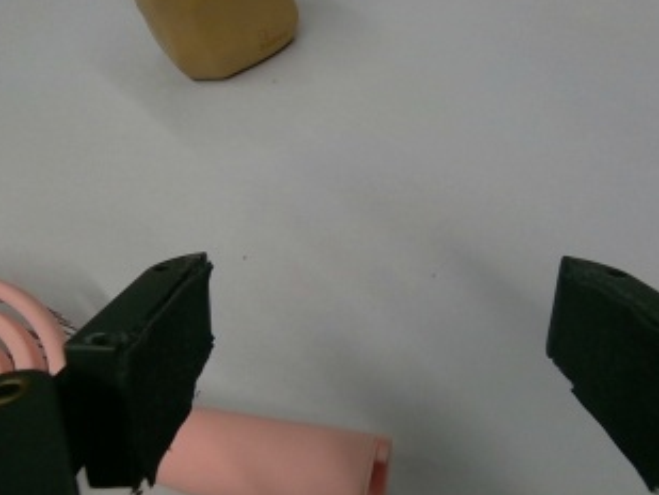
What depth does the camera see the spot at pixel (90, 150) at? -> 243 millimeters.
Which one is deeper in the image, the spot at pixel (7, 73) or the spot at pixel (483, 289)? -> The spot at pixel (7, 73).
From the camera's point of view, which is nearer: the spot at pixel (431, 24) or the spot at pixel (640, 333)? -> The spot at pixel (640, 333).
the depth at the spot at pixel (372, 278)? -> 185 millimeters.
